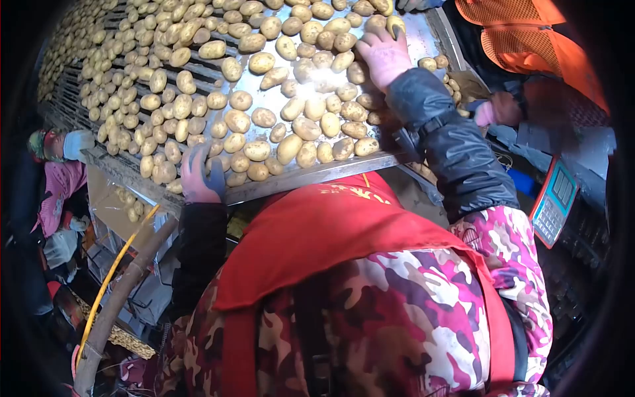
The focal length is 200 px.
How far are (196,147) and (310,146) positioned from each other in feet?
0.732

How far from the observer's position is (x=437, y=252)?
0.455ft

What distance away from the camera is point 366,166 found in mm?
393

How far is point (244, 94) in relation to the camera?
13.25 inches

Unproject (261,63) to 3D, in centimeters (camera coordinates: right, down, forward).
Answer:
(-9.1, -25.4, 30.2)

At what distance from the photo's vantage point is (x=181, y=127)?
348 mm

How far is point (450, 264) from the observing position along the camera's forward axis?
12.4cm

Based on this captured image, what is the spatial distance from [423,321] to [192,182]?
367 millimetres

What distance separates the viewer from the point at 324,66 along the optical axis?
0.325 m

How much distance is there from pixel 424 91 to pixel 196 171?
0.388 metres

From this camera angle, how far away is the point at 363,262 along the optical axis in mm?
137

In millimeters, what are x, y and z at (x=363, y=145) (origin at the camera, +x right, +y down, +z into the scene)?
(105, -114, 393)

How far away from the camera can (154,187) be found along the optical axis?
0.386 metres

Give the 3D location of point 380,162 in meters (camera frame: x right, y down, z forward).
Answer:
(0.139, -0.079, 0.391)

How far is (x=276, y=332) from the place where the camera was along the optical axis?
10.2 cm

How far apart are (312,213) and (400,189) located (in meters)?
1.133
